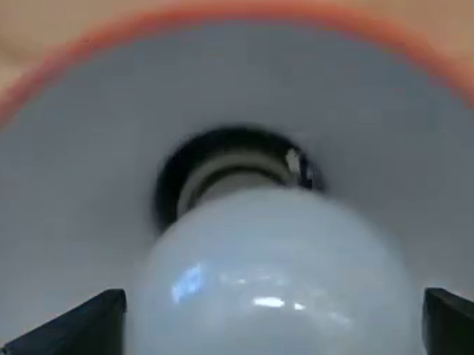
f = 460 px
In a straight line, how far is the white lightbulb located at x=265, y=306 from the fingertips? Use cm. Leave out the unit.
1.2

